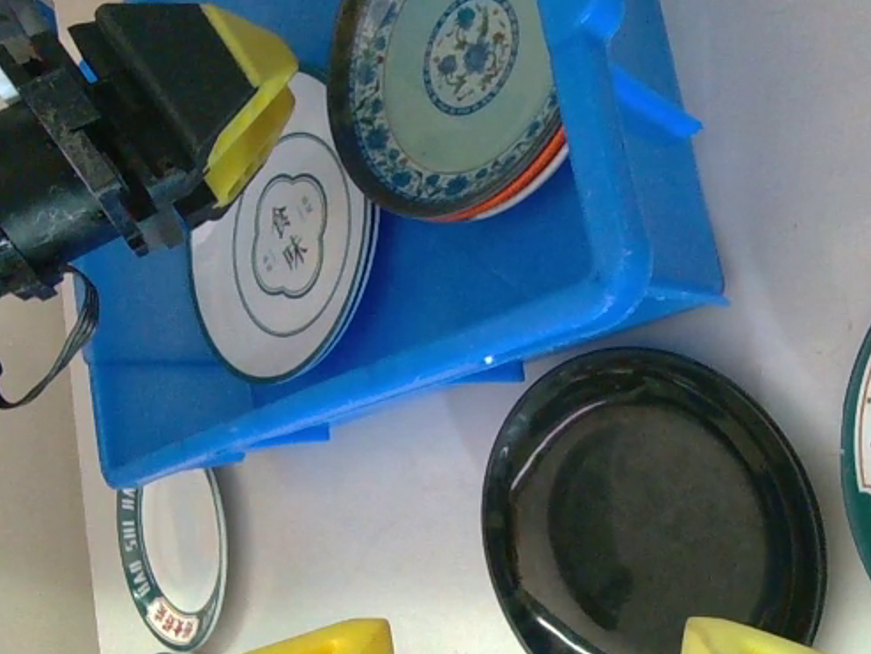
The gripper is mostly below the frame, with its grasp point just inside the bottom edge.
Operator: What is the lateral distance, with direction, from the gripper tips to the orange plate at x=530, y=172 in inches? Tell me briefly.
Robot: Just about 0.1in to the left.
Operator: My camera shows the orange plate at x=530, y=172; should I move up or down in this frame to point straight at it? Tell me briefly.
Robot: Up in the wrist-cam view.
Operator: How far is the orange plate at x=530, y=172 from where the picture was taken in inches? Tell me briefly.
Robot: Its depth is about 10.9in.
